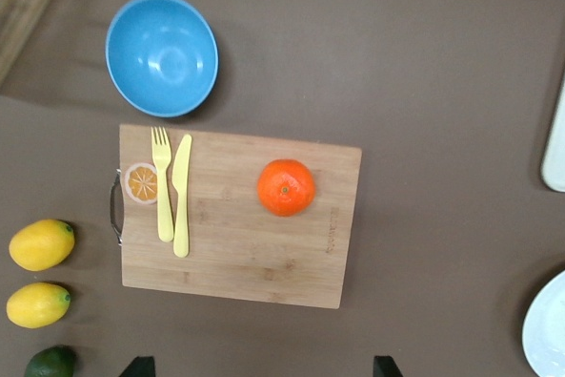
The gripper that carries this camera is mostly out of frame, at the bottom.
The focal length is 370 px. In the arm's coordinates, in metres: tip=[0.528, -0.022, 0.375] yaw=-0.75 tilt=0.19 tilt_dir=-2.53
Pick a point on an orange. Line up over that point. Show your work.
Orange: at (287, 186)
Where the gripper would land: (290, 206)
Offset right in the image ≈ -0.003 m
Offset up in the image ≈ 0.026 m
Image right, in the arm's axes = (cos(yaw), sin(yaw)) = (cos(-0.75), sin(-0.75)) = (0.732, -0.682)
Image up, in the arm's axes = (-sin(yaw), cos(yaw)) = (0.682, 0.732)
Move = offset right · image right + offset up · image up = -0.003 · (0.732, -0.682) + 0.026 · (0.682, 0.732) = (0.016, 0.021) m
Target = tip + move = (0.528, -0.022) + (0.016, 0.021) = (0.544, -0.001) m
Distance to move = √(0.016² + 0.021²) = 0.026 m
Lined up to begin with (within 0.02 m)? 0.026 ≥ 0.02, so no
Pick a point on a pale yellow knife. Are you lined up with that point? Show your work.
Pale yellow knife: at (183, 154)
Where the gripper would land: (290, 206)
Offset right in the image ≈ -0.146 m
Offset up in the image ≈ 0.063 m
Image right, in the arm's axes = (cos(yaw), sin(yaw)) = (cos(-0.75), sin(-0.75)) = (0.732, -0.682)
Image up, in the arm's axes = (-sin(yaw), cos(yaw)) = (0.682, 0.732)
Move = offset right · image right + offset up · image up = -0.146 · (0.732, -0.682) + 0.063 · (0.682, 0.732) = (-0.064, 0.146) m
Target = tip + move = (0.528, -0.022) + (-0.064, 0.146) = (0.464, 0.124) m
Distance to move = √((-0.064)² + 0.146²) = 0.159 m
Lined up (within 0.02 m)? 0.159 ≥ 0.02, so no
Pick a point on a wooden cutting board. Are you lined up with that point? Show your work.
Wooden cutting board: at (251, 254)
Where the gripper would land: (290, 206)
Offset right in the image ≈ -0.060 m
Offset up in the image ≈ -0.082 m
Image right, in the arm's axes = (cos(yaw), sin(yaw)) = (cos(-0.75), sin(-0.75)) = (0.732, -0.682)
Image up, in the arm's axes = (-sin(yaw), cos(yaw)) = (0.682, 0.732)
Move = offset right · image right + offset up · image up = -0.060 · (0.732, -0.682) + (-0.082) · (0.682, 0.732) = (-0.100, -0.019) m
Target = tip + move = (0.528, -0.022) + (-0.100, -0.019) = (0.428, -0.041) m
Distance to move = √((-0.100)² + (-0.019)²) = 0.102 m
Lined up (within 0.02 m)? 0.102 ≥ 0.02, so no
